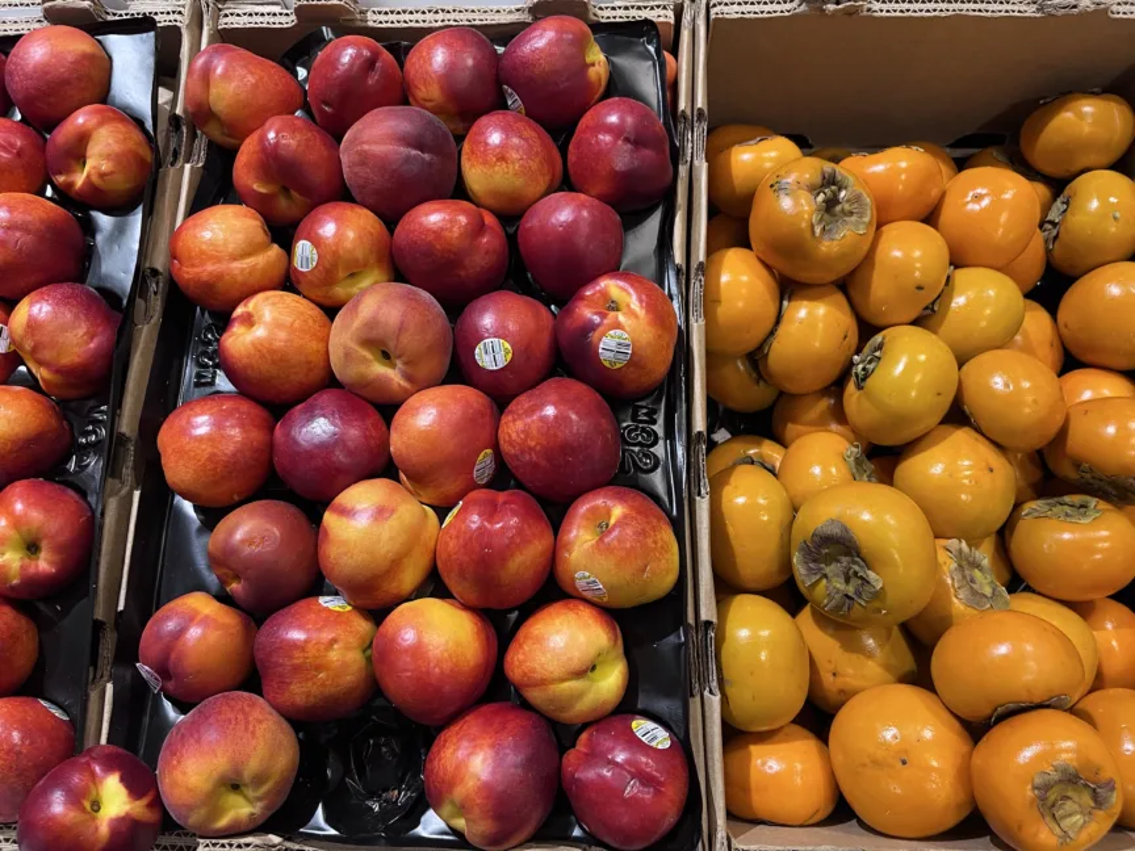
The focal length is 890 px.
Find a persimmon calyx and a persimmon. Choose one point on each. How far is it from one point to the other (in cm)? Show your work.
Persimmon calyx: pixel (836, 567), depth ≈ 43.7 cm
Persimmon: pixel (903, 761), depth ≈ 41.3 cm
Gap across the image ≈ 8.9 cm
Depth gap = 43.7 - 41.3 = 2.4 cm
Straight-line distance = √(gap across the image² + depth gap²) = √(8.9² + 2.4²) = 9.2 cm
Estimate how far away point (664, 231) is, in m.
0.495
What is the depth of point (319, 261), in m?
0.455
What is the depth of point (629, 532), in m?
0.401
